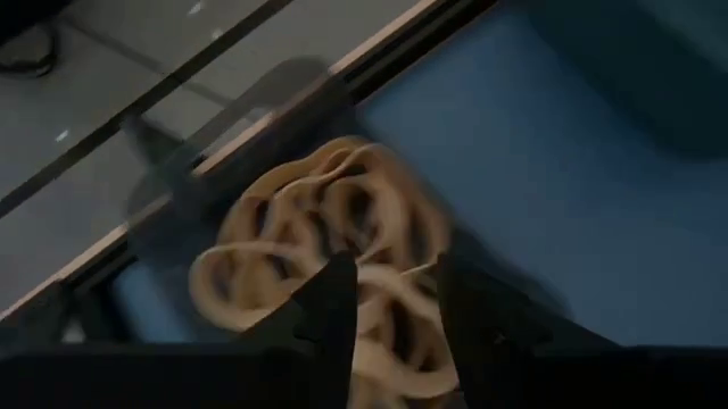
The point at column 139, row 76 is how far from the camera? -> Roughly 57.2 in.
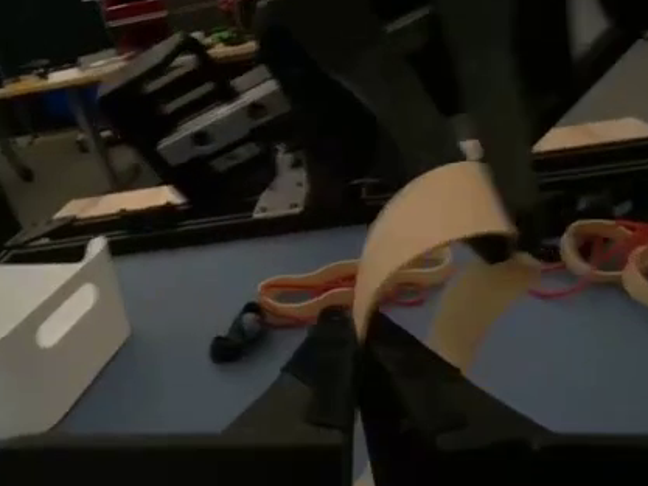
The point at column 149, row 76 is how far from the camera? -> Roughly 5.7 in.
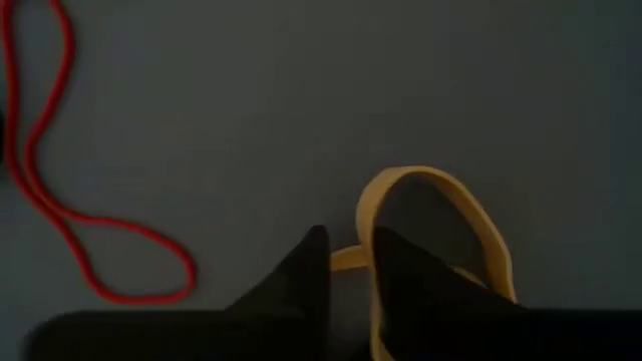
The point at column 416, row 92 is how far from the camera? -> Roughly 4.6 in.
